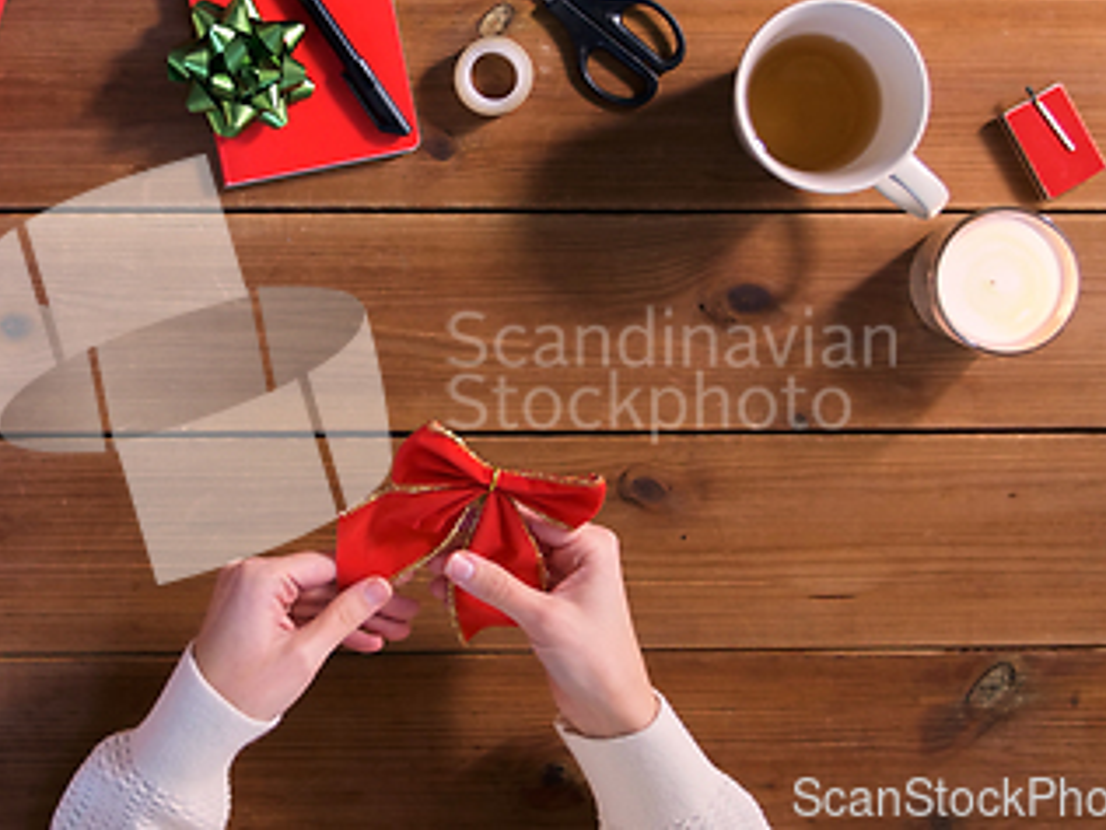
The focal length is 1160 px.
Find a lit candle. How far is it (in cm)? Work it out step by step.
Location: (995, 281)
Opposite edges: (911, 285), (1079, 278)
Size in pixels = √((1079 - 911)² + (285 - 278)²) = 168 px
Real size ≈ 8.1 cm
Distance from the camera = focal length × real size / size in pixels = 1160 × 8.1 / 168 = 55.9 cm
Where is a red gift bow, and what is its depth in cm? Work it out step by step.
Location: (460, 520)
Opposite edges: (341, 530), (603, 499)
Size in pixels = √((603 - 341)² + (530 - 499)²) = 264 px
Real size ≈ 11.7 cm
Distance from the camera = focal length × real size / size in pixels = 1160 × 11.7 / 264 = 51.4 cm
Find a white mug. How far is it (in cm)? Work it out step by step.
Location: (894, 103)
Opposite edges: (792, 5), (929, 215)
Size in pixels = √((929 - 792)² + (215 - 5)²) = 251 px
Real size ≈ 11.4 cm
Distance from the camera = focal length × real size / size in pixels = 1160 × 11.4 / 251 = 52.7 cm
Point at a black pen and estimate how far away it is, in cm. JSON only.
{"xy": [330, 29], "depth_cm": 56.6}
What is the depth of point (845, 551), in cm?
58.4
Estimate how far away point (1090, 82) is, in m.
0.58
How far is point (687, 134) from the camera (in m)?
0.58
